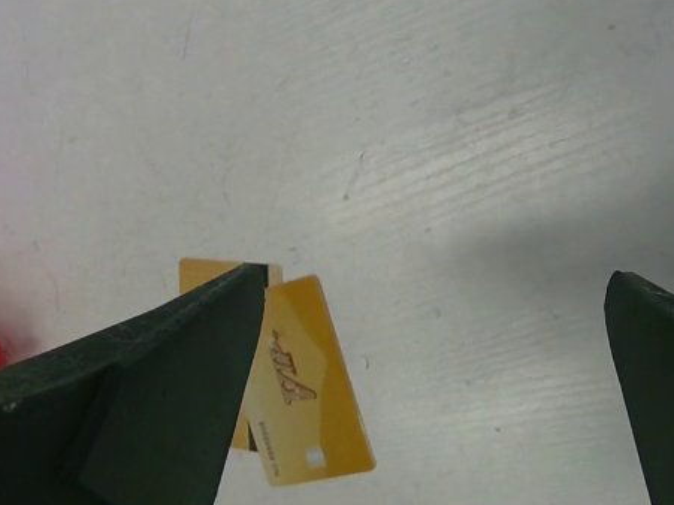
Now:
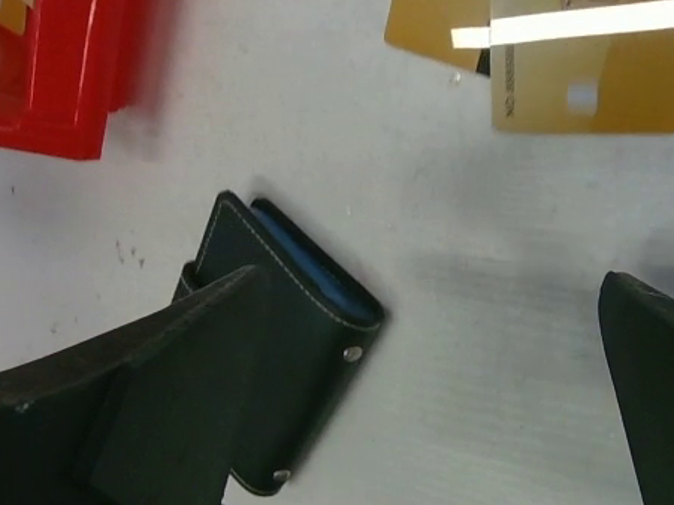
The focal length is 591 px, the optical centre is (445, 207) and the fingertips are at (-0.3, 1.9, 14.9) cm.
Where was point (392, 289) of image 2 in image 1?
out of view
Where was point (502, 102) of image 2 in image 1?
[270, 467]
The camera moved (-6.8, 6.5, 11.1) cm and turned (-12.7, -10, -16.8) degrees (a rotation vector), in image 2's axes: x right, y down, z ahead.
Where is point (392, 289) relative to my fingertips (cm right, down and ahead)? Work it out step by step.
Same point in image 1: out of view, so can't triangulate
Depth by eye ~ 20.5 cm
Right of the camera = (x - centre x) * depth / focal length = (392 - 445) * 20.5 / 591 = -1.8 cm
Down from the camera = (y - centre y) * depth / focal length = (289 - 207) * 20.5 / 591 = 2.8 cm
From the fingertips = (right, down, depth) - fingertips = (-1.8, 2.8, 20.5) - (-0.3, 1.9, 14.9) = (-1.5, 0.9, 5.6) cm
Would the fingertips close on that exact spot? no
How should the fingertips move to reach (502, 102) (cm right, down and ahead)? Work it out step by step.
Same point in image 1: (270, 467)
Lens distortion: small
With the camera's turn undone = (270, 467) rotated by (12.7, 10, 16.8) degrees = (341, 276)
Shift in y = 276 - 102 = 174 px
Pixels from centre = 276 - 207 = 69 px
Depth = (focal length * move down - pixels from centre * move ahead) / shift = (591 * 6.5 - 69 * 11.1) / 174 = (3841.5 - 765.9) / 174 = 3075.6 / 174 = 17.7 cm
Right of the camera = (x - centre x) * depth / focal length = (502 - 445) * 17.7 / 591 = 1.7 cm
Down from the camera = (y - centre y) * depth / focal length = (102 - 207) * 17.7 / 591 = -3.1 cm
From the fingertips = (right, down, depth) - fingertips = (1.7, -3.1, 17.7) - (-0.3, 1.9, 14.9) = (2.0, -5.0, 2.8) cm
Would the fingertips close on that exact spot? no
